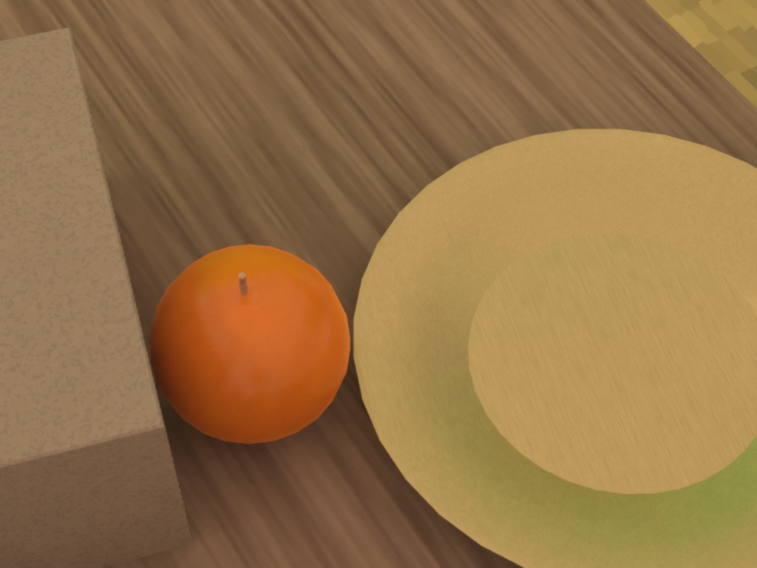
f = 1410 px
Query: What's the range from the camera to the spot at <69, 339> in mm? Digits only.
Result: 433
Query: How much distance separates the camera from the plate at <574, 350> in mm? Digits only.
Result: 528
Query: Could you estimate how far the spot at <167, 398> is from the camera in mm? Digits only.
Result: 485
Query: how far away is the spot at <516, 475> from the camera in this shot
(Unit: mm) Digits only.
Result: 494
